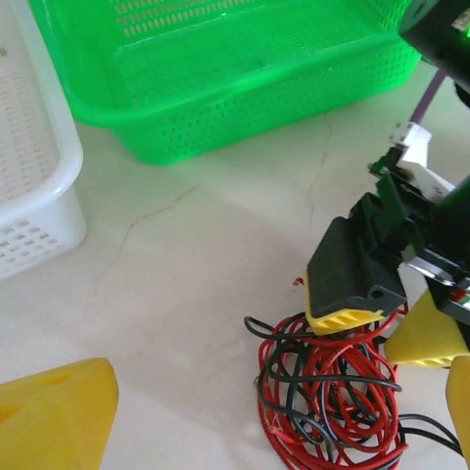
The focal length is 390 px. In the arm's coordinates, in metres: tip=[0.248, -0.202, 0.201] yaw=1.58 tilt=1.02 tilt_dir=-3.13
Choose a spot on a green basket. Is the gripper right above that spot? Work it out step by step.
Green basket: at (255, 117)
Going straight down, the gripper lands at: (282, 440)
Error right in the image ≈ -0.021 m
Error up in the image ≈ 0.253 m
Image right, in the arm's axes = (cos(yaw), sin(yaw)) = (cos(1.58), sin(1.58)) = (-0.009, 1.000)
Image up, in the arm's axes = (-sin(yaw), cos(yaw)) = (-1.000, -0.009)
Move = error right · image right + error up · image up = -0.021 · (-0.009, 1.000) + 0.253 · (-1.000, -0.009) = (-0.253, -0.023) m
Goal = tip + move = (0.248, -0.202) + (-0.253, -0.023) = (-0.005, -0.225) m
Distance to move = √((-0.253)² + (-0.023)²) = 0.254 m
Lined up (within 0.02 m)? 0.254 ≥ 0.02, so no
